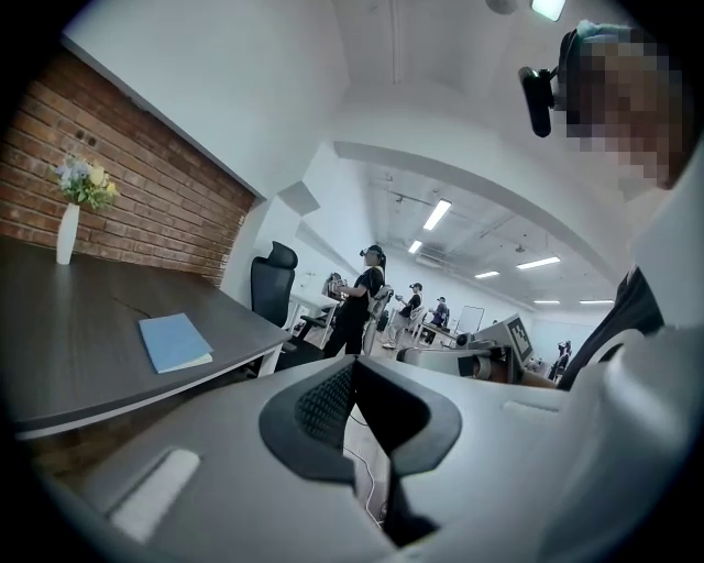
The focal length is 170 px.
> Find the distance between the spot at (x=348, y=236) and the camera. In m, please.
3.06
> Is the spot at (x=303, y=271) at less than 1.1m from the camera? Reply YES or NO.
NO
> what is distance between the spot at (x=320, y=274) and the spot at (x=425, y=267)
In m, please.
3.39
